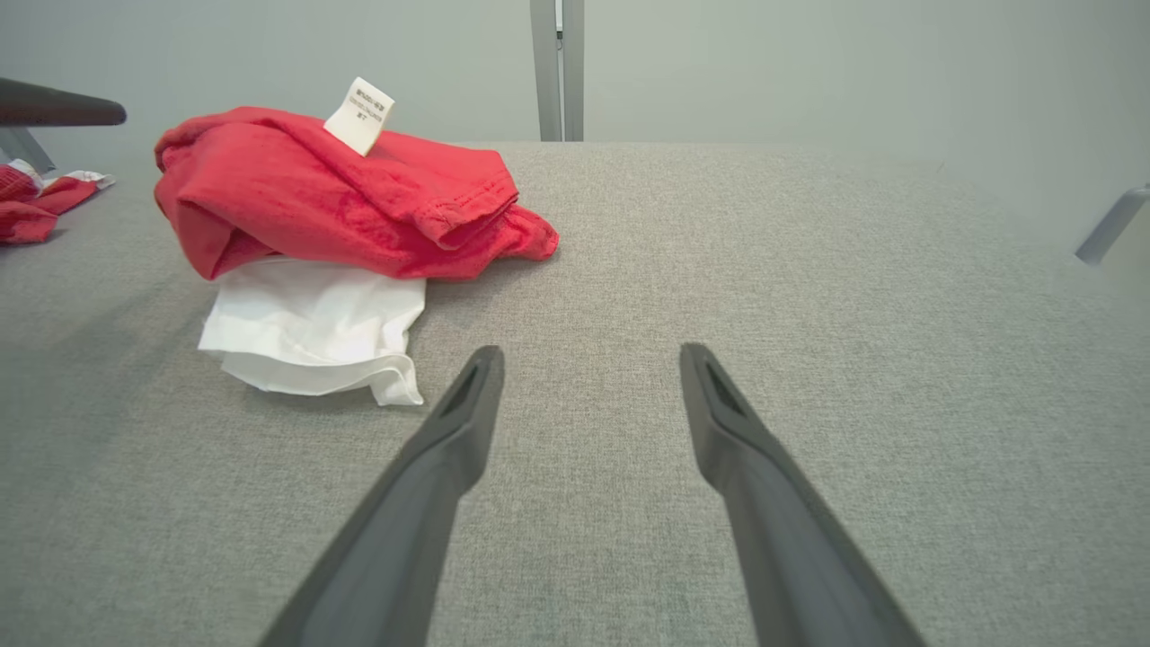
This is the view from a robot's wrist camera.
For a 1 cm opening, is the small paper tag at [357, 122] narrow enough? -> No
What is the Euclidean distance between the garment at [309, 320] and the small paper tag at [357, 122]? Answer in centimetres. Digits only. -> 10.1
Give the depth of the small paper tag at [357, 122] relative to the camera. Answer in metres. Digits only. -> 0.218
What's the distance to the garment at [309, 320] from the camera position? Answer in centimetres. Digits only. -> 21.1
